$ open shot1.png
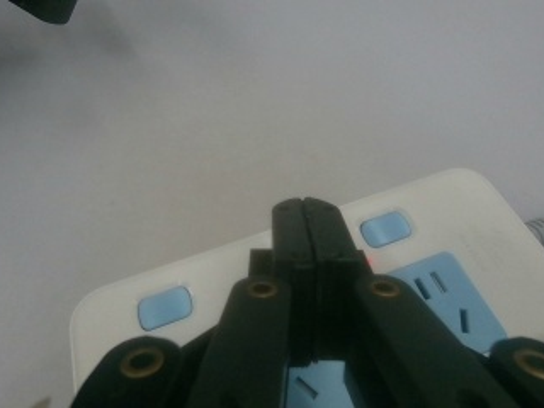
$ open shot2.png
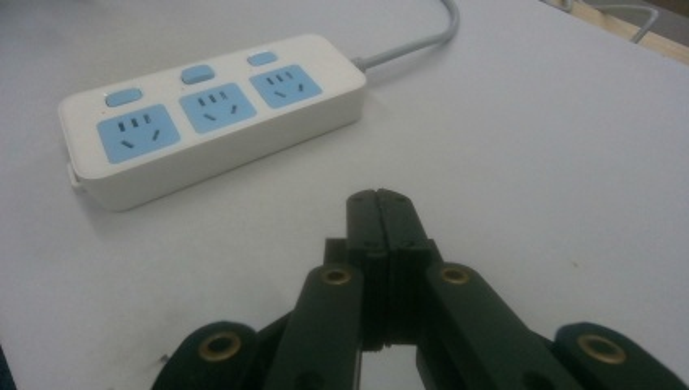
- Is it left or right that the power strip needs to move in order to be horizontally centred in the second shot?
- right
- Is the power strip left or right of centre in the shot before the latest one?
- right
